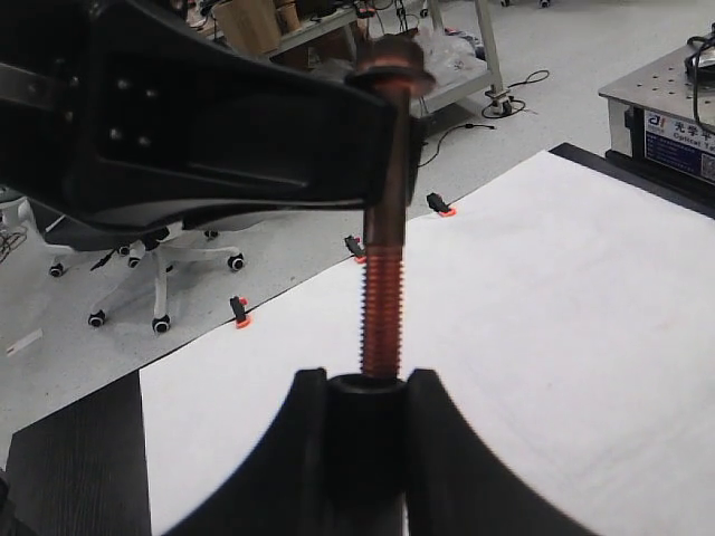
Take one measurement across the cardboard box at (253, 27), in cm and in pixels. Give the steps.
Actual size ≈ 21.7 cm
Endpoints: (219, 27), (277, 27)
Size in the image = 277 − 219 = 58 px
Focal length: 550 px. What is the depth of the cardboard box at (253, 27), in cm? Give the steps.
Depth = focal length × actual size / size in the image = 550 × 21.7 / 58 = 205.8 cm
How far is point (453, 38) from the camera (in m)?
2.738
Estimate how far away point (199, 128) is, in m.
0.104
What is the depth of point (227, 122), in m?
0.104
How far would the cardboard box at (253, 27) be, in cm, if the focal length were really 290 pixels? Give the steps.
Depth = focal length × actual size / size in the image = 290 × 21.7 / 58 = 108.5 cm
